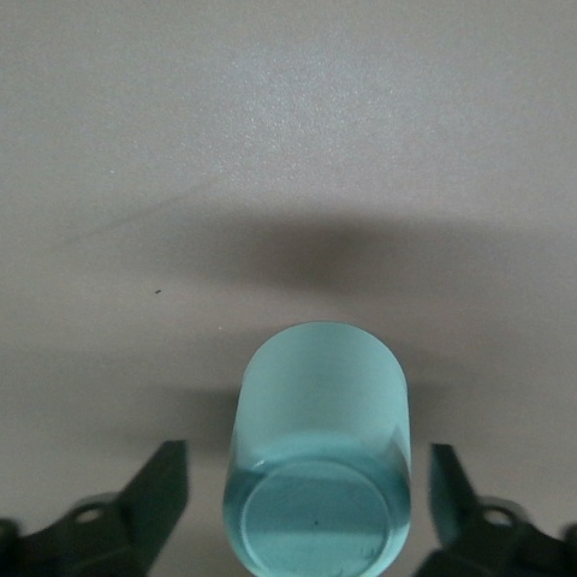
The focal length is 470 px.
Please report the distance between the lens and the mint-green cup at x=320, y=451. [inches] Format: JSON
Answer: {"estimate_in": 5.1}
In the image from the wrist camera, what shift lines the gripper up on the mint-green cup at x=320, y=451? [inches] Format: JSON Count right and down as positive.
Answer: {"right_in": 0.2, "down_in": -0.7}
